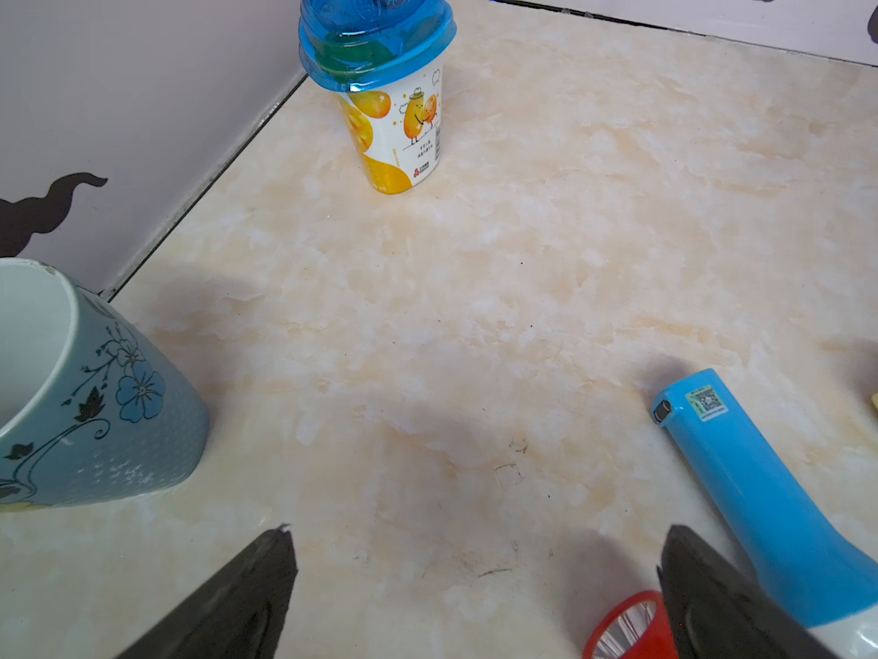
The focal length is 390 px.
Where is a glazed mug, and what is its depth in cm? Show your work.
Position in the image: (54, 411)
Opposite edges: (59, 271), (59, 505)
Span in pixels = 505 - 271 = 234 px
Actual span: about 8.3 cm
Distance from the camera = focal length * actual span / span in pixels = 390 * 8.3 / 234 = 13.8 cm
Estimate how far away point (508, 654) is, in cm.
17.5
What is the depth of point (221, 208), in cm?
30.4
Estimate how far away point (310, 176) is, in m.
0.32
